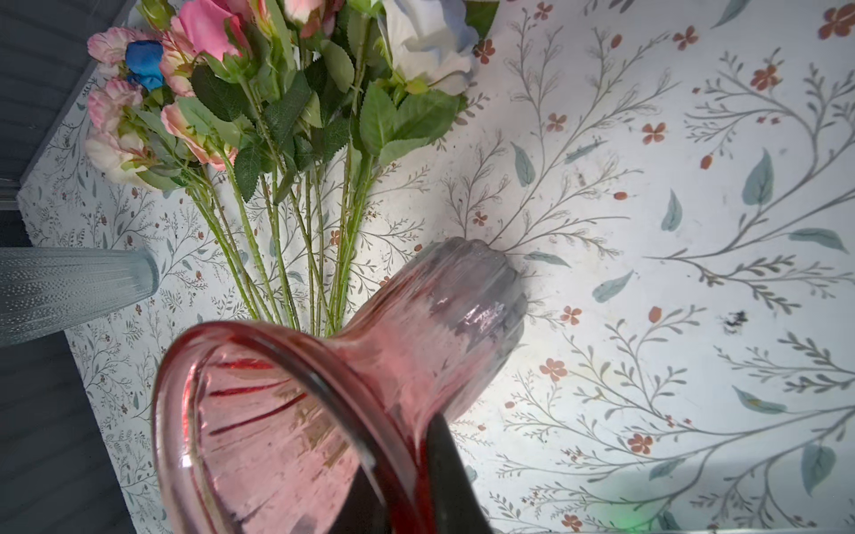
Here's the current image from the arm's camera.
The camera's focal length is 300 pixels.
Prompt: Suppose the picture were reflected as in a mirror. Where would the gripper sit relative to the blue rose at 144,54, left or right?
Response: left

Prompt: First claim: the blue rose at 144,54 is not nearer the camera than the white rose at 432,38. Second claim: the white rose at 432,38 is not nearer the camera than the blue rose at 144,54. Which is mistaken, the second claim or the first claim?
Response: the second claim

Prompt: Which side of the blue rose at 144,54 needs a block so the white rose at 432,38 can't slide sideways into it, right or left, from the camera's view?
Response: right

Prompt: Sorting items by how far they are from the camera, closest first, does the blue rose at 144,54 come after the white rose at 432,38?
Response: yes

